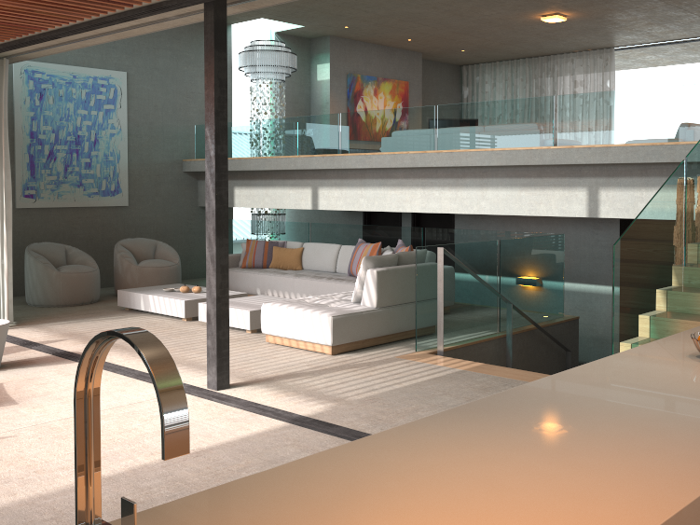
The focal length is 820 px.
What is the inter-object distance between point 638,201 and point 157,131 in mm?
7815

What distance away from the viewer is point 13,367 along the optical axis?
23.9 feet

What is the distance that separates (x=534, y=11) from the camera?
41.8ft

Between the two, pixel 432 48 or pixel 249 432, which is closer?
pixel 249 432

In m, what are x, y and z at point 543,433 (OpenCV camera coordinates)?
(0.51, 0.45, 2.16)

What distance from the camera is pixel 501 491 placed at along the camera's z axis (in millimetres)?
1760

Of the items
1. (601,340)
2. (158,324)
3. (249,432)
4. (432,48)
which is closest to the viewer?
(249,432)

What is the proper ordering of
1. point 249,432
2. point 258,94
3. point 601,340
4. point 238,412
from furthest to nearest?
point 258,94
point 601,340
point 238,412
point 249,432

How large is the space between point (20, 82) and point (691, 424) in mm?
11185

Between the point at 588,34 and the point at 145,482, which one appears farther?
the point at 588,34

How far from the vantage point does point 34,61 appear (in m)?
11.7

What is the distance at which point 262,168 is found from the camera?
12.1m

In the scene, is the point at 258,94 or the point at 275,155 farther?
the point at 258,94

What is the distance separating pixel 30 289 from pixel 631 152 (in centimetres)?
754

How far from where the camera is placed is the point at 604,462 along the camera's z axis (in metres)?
1.93

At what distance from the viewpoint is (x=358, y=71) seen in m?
15.6

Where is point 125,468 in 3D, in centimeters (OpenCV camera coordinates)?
(-124, 114, 470)

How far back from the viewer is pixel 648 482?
1799 millimetres

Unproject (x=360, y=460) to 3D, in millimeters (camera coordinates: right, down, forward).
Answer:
(25, 465, 1975)

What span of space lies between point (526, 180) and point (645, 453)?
758 centimetres

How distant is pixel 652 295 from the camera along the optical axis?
6.43 m

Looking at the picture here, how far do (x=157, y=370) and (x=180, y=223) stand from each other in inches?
500

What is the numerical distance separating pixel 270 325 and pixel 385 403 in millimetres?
2393
